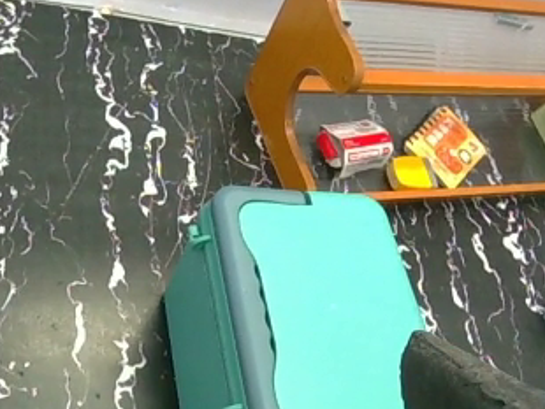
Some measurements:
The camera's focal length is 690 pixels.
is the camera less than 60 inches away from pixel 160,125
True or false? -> True
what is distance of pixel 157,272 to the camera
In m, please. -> Pixel 157,272 sits about 0.631 metres away.
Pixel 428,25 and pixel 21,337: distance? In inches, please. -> approx 20.5 inches
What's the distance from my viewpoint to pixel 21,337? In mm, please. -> The depth is 543 millimetres.
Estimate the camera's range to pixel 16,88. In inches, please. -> About 27.3 inches.
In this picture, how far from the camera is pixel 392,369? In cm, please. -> Approximately 47.8 centimetres.
